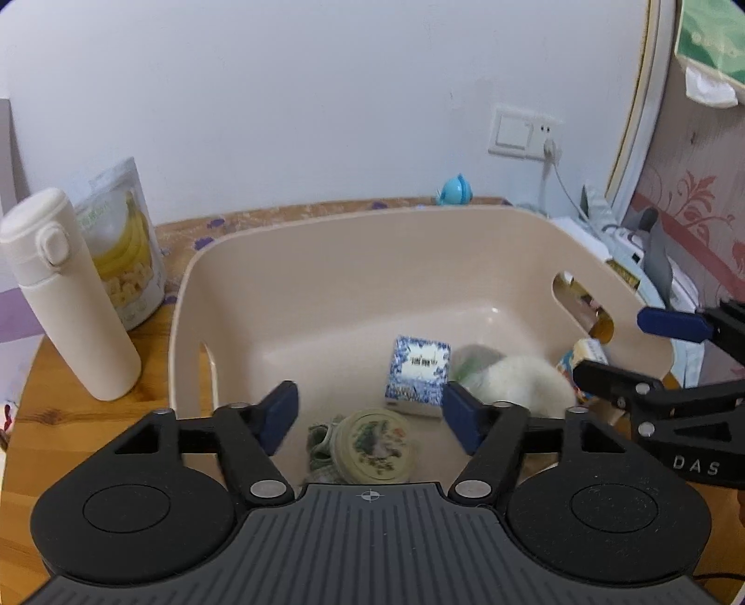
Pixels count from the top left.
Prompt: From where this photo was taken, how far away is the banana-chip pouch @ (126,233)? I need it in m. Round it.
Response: 0.27

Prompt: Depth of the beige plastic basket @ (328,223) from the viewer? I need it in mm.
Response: 245

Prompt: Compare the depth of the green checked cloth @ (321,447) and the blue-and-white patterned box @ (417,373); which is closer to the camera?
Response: green checked cloth

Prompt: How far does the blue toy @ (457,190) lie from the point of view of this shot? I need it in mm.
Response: 472

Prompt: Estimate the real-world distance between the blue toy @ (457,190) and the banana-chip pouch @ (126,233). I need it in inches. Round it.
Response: 17

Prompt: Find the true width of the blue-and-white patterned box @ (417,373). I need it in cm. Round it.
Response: 5

